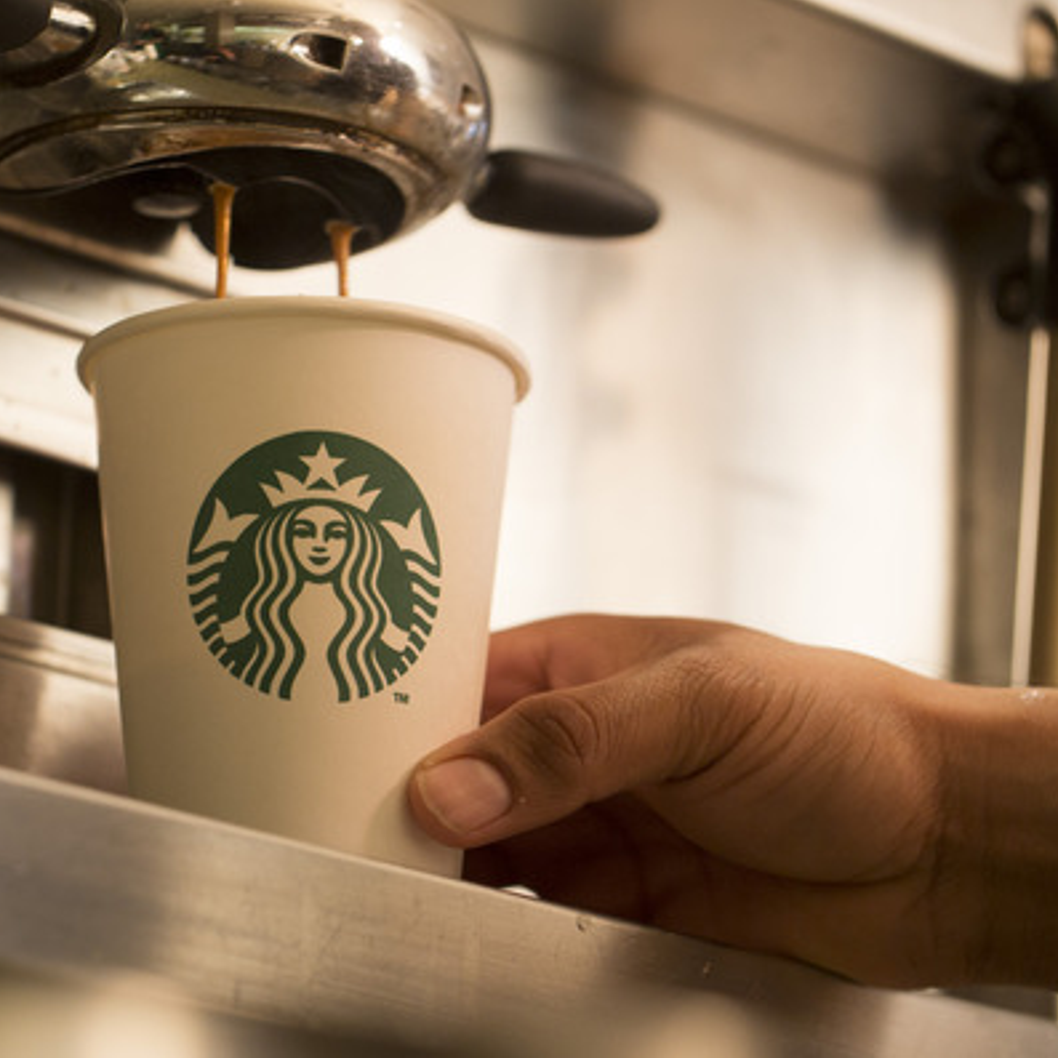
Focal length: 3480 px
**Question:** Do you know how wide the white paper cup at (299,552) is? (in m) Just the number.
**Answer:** 0.078

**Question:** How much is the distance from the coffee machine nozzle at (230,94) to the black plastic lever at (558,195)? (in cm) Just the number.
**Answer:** 11.7

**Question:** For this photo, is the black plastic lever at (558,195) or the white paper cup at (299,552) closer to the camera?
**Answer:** white paper cup

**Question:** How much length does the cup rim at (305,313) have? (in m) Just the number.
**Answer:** 0.086

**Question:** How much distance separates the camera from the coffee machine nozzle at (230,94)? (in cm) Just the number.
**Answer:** 76.7

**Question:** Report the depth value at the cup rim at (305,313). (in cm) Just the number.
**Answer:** 69.6

